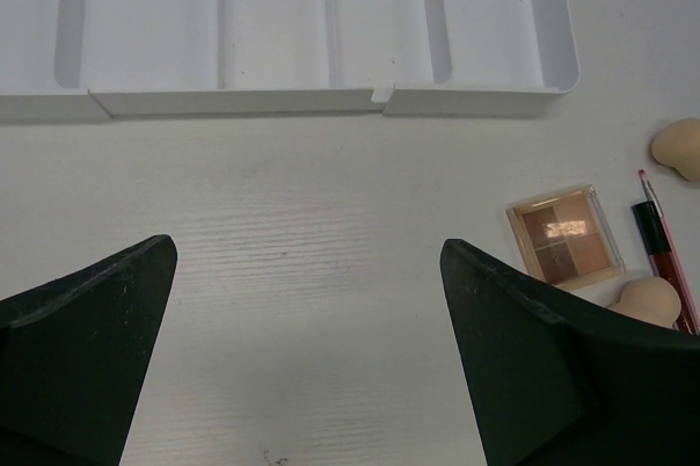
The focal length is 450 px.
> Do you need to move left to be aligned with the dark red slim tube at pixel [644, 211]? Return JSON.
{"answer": false}
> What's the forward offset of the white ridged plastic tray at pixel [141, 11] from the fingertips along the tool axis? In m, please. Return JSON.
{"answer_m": 0.232}
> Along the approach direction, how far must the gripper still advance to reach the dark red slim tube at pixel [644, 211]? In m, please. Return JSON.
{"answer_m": 0.119}
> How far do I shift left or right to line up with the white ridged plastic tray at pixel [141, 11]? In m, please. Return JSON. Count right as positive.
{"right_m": -0.130}
